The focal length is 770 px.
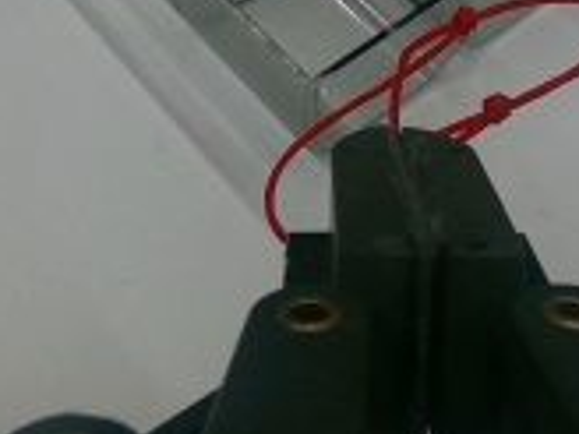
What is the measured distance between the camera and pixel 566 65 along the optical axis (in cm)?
23.1

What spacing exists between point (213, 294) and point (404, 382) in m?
0.121

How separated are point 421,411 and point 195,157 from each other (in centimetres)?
14.5

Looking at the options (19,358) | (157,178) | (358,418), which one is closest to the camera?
(358,418)

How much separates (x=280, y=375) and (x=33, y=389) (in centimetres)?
14.2

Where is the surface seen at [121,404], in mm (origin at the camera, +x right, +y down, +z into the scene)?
(-40, 44, 190)

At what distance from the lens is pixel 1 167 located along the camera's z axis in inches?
8.58

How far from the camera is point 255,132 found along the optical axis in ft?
0.728

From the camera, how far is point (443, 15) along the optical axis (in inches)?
7.82

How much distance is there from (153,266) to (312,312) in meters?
0.134

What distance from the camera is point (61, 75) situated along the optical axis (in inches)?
9.10

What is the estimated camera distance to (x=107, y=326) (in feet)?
0.649

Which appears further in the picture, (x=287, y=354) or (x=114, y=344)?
(x=114, y=344)

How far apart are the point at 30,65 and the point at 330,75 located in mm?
104

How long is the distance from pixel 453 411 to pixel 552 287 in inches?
0.66

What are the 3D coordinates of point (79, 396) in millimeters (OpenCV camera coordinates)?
(-50, 42, 190)

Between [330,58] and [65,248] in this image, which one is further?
[330,58]

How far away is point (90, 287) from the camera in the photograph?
0.202 m

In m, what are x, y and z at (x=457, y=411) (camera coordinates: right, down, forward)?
(0.017, 0.020, 0.080)

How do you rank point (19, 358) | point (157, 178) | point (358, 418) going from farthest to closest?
point (157, 178)
point (19, 358)
point (358, 418)

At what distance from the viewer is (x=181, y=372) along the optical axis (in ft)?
0.632

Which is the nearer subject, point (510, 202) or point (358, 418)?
point (358, 418)

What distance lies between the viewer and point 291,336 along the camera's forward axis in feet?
0.234
